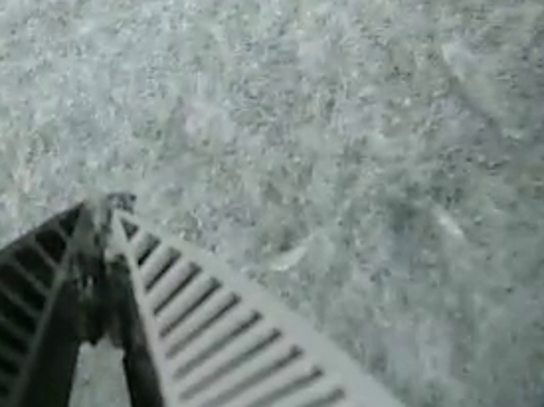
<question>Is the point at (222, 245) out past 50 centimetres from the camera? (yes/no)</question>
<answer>no</answer>
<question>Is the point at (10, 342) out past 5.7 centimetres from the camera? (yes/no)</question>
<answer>yes</answer>
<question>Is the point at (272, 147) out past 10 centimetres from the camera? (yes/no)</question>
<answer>yes</answer>
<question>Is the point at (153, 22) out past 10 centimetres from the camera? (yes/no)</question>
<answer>yes</answer>
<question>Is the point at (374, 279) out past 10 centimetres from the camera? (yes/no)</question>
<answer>yes</answer>
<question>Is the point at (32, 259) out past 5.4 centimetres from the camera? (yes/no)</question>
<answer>yes</answer>
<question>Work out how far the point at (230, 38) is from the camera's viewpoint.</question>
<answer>21.2 centimetres</answer>
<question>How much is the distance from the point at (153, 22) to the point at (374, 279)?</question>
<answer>8.5 centimetres</answer>
